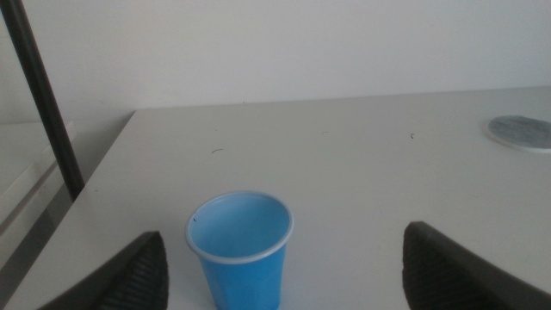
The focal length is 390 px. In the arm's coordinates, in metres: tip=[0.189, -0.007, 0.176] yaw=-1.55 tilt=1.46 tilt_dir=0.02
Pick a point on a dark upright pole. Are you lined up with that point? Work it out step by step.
Dark upright pole: at (43, 103)
Spot straight below the gripper: below the picture
Gap right in the picture ≈ -0.239 m
Gap up in the picture ≈ 0.291 m
Picture right, in the arm's axes = (cos(yaw), sin(yaw)) = (cos(-1.55), sin(-1.55)) = (0.021, -1.000)
Picture up, in the arm's axes = (-sin(yaw), cos(yaw)) = (1.000, 0.021)
Move = gap right · picture right + gap up · picture up = -0.239 · (0.021, -1.000) + 0.291 · (1.000, 0.021) = (0.286, 0.245) m
Goal = tip + move = (0.189, -0.007) + (0.286, 0.245) = (0.475, 0.238) m
Distance to move = √(0.286² + 0.245²) = 0.377 m
Lined up (within 0.02 m)? 0.377 ≥ 0.02, so no
